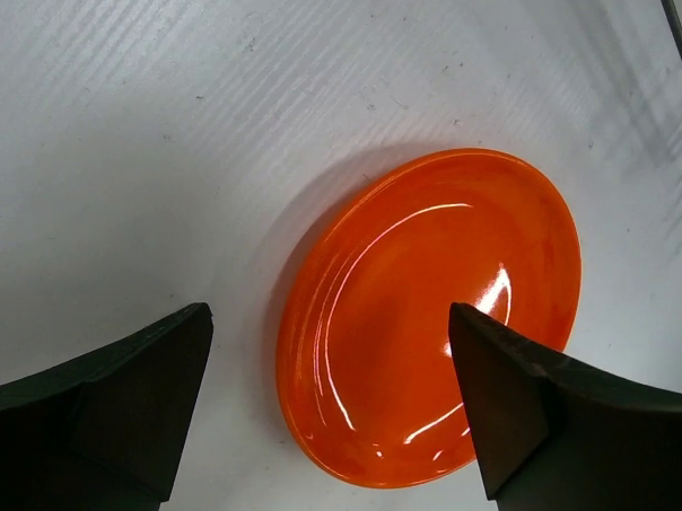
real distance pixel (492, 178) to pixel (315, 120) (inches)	2.9
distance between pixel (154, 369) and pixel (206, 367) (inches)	2.1
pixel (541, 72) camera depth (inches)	7.3
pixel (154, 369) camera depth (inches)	4.2
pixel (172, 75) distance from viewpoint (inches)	5.1
